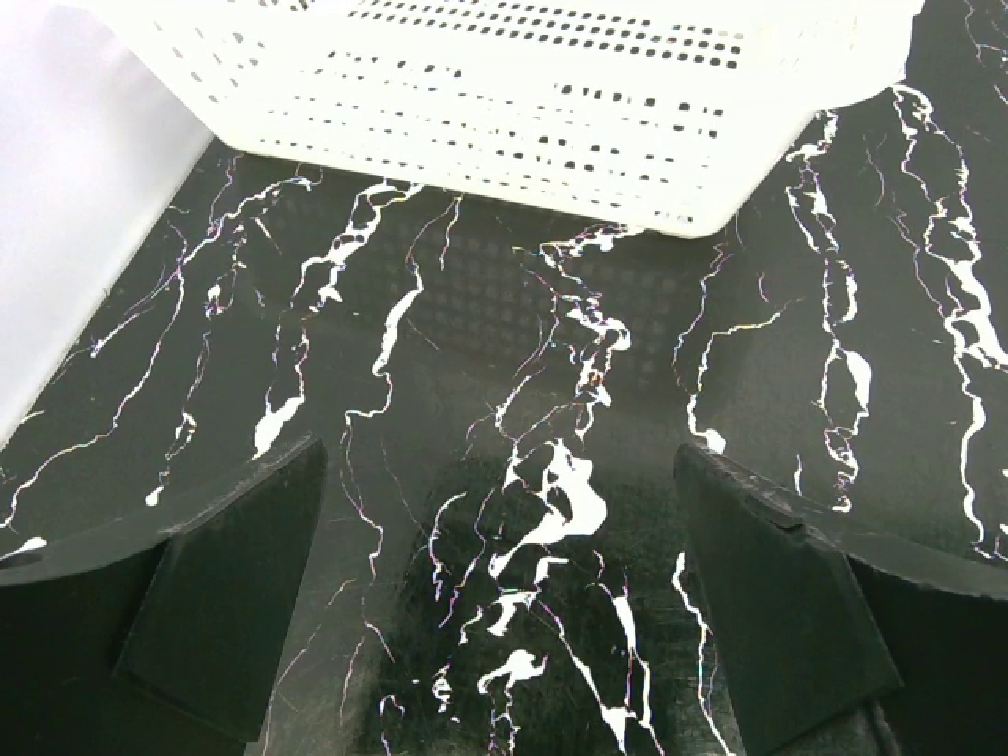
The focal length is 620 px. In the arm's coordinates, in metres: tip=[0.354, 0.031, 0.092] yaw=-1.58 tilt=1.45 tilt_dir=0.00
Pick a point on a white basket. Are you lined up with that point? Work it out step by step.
White basket: pixel (632, 111)
Going straight down, the gripper lands at: (514, 565)
Gap right in the picture: about 0.047 m
Gap up in the picture: about 0.133 m
Picture right, in the arm's axes = (cos(yaw), sin(yaw)) = (cos(-1.58), sin(-1.58)) = (-0.009, -1.000)
Picture up, in the arm's axes = (-sin(yaw), cos(yaw)) = (1.000, -0.009)
Move = gap right * picture right + gap up * picture up = 0.047 * (-0.009, -1.000) + 0.133 * (1.000, -0.009) = (0.133, -0.048) m
Goal = tip + move = (0.354, 0.031) + (0.133, -0.048) = (0.487, -0.017) m
Length of the move = sqrt(0.133^2 + (-0.048)^2) = 0.141 m
Lined up (within 0.02 m)? 0.141 >= 0.02, so no
